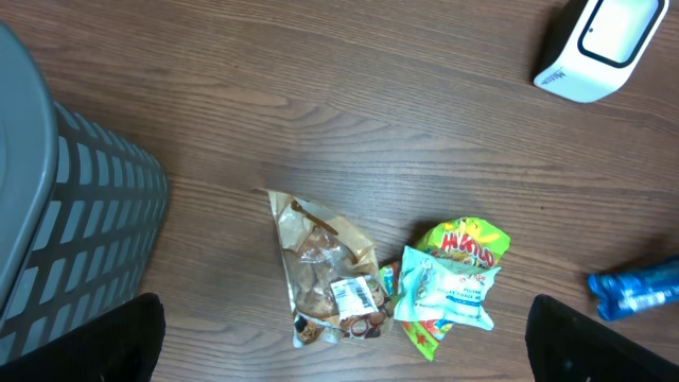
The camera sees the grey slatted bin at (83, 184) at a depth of 19.8 centimeters.
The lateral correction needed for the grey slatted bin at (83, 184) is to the left.
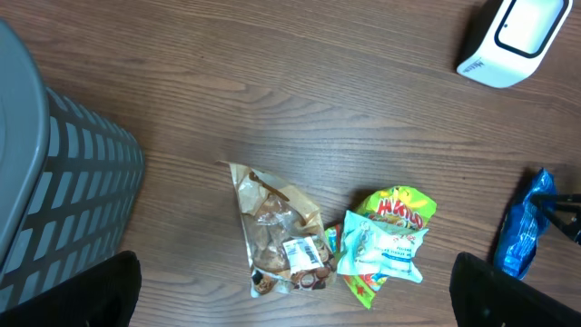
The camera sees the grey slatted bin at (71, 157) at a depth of 19.8 centimeters.
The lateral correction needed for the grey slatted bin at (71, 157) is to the left.
